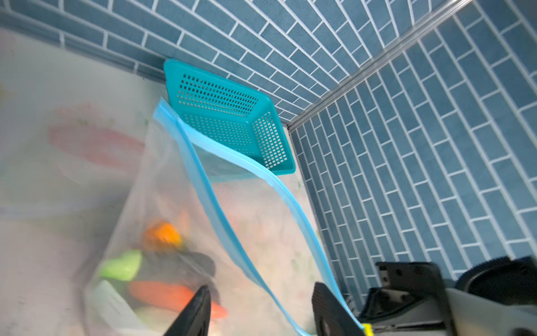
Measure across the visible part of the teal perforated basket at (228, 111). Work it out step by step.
Actual size ≈ 37.0 cm
Edges: (165, 76), (288, 144)
Size in pixels = √((288 - 165)² + (144 - 76)²) = 141 px
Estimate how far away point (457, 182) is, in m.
0.54
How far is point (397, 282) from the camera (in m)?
0.21
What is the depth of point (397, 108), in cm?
63.5
